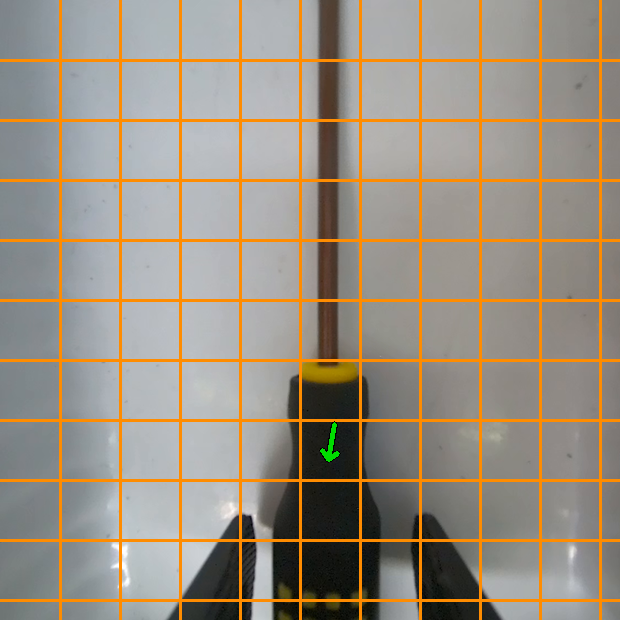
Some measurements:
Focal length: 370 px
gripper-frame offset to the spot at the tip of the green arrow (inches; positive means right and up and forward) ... +0, +1, +0
